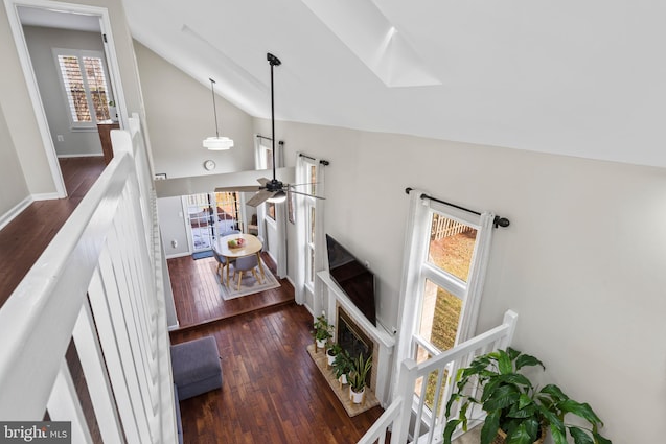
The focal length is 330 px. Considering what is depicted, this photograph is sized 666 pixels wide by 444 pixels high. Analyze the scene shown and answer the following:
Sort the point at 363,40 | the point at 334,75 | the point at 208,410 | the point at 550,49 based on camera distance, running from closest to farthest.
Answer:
the point at 550,49, the point at 363,40, the point at 334,75, the point at 208,410

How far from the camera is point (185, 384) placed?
4444 millimetres

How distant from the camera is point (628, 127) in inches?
62.2

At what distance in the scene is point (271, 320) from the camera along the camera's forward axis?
6334 mm

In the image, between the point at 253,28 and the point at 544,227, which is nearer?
the point at 544,227

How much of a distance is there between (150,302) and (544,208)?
94.9 inches

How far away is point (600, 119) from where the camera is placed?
1.63m

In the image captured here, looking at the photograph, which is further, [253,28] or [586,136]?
[253,28]

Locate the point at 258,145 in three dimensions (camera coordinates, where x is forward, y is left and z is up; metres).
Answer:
(7.88, 1.77, 1.82)

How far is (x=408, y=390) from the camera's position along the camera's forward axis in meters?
2.14

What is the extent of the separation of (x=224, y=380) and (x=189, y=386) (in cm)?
57

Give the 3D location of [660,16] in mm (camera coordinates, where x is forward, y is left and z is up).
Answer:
(1078, -1071, 674)

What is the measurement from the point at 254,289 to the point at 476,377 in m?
5.34

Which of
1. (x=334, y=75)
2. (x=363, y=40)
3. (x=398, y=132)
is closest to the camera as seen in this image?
(x=363, y=40)

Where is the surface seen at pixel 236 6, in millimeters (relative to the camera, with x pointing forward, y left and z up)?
(2530, 739, 1652)

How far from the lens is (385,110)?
9.65ft

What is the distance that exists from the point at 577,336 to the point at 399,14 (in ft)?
7.39

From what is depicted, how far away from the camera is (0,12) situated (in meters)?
3.10

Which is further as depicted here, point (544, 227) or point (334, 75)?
point (334, 75)

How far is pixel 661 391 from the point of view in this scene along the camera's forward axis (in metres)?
1.82

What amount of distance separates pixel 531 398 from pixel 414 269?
4.75ft

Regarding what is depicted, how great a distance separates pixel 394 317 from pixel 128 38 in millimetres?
4447

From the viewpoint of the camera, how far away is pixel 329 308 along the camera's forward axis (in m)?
5.39
